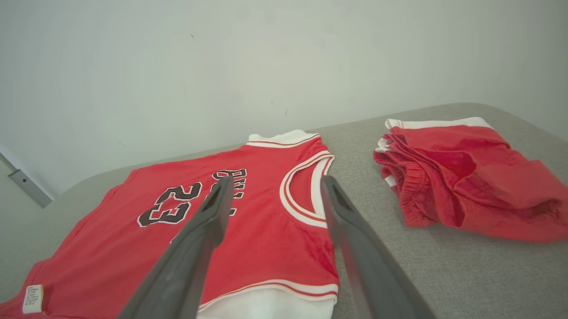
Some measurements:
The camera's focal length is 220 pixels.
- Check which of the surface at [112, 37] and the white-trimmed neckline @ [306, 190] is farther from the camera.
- The surface at [112, 37] is further.
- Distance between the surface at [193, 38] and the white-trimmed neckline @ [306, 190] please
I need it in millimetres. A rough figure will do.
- Around 486mm, point to point.
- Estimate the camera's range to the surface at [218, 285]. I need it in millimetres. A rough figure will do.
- It's about 213mm away.
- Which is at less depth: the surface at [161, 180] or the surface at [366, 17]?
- The surface at [161, 180] is nearer.
